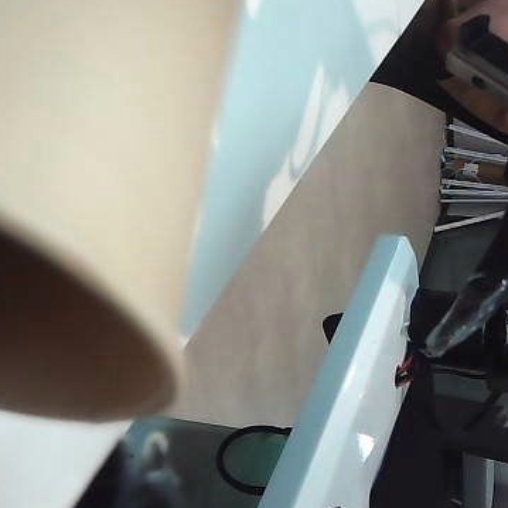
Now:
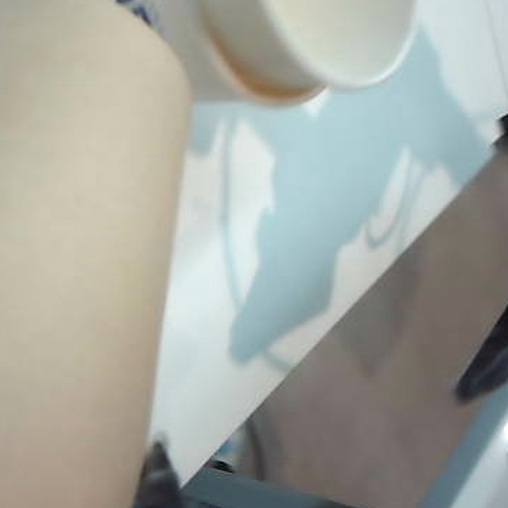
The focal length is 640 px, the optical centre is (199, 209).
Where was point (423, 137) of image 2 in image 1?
[344, 22]
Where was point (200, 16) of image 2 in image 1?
out of view
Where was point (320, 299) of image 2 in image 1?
[263, 190]
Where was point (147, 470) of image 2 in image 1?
on the gripper
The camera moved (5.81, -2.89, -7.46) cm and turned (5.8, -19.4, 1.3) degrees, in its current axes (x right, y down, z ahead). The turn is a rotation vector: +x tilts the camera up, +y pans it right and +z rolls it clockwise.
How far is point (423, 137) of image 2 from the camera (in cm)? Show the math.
Match in image 1: (344, 22)
Lens distortion: small
Without the rotation = (344, 22) rotated by (-5.8, 19.4, -1.3) degrees = (589, 63)
Parallax in x = 589 - 423 = 166 px
Pixels from centre = 589 - 199 = 390 px
Depth = (focal length · move right - pixels from centre · move ahead) / parallax = (640 · 5.81 - 390 · (-7.46)) / 166 = (3718.4 - (-2909.4)) / 166 = 6627.8 / 166 = 39.9 cm
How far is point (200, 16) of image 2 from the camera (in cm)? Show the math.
Match in image 1: out of view, so can't triangulate
Estimated depth ≈ 16.3 cm
